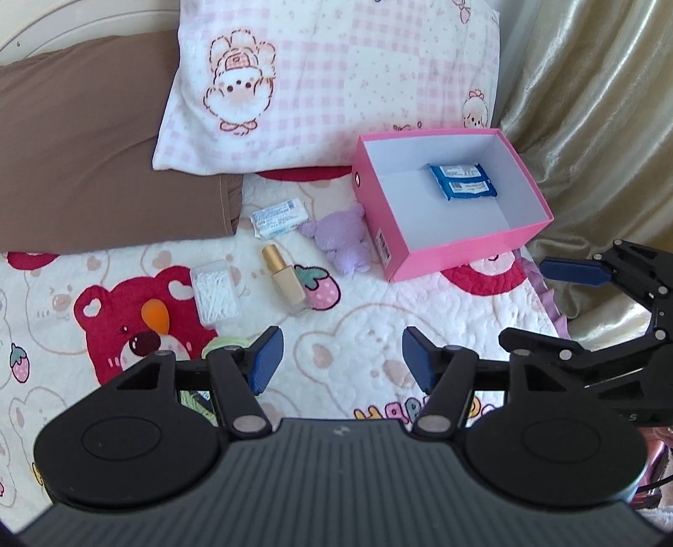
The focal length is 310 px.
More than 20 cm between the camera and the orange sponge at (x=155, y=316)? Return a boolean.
True
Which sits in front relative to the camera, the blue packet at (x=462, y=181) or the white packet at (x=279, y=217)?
The white packet.
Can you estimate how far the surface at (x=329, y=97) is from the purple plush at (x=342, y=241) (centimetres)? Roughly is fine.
22 cm.
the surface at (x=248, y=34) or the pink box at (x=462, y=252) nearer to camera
The surface at (x=248, y=34).
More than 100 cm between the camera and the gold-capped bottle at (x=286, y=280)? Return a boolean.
False
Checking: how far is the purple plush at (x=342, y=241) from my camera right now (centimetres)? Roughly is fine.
46 cm.
